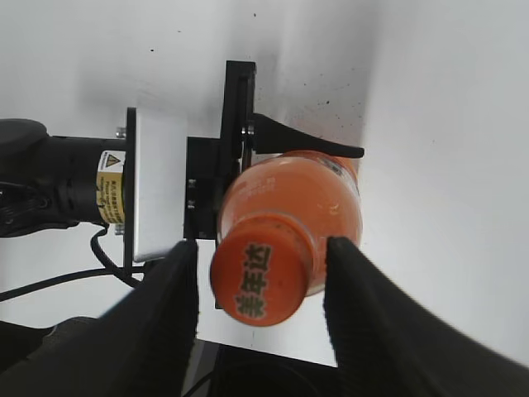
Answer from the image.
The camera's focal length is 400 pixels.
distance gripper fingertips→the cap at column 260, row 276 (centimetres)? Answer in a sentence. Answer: Distance from the claw tips to the cap at column 260, row 276 is estimated at 1.3 cm.
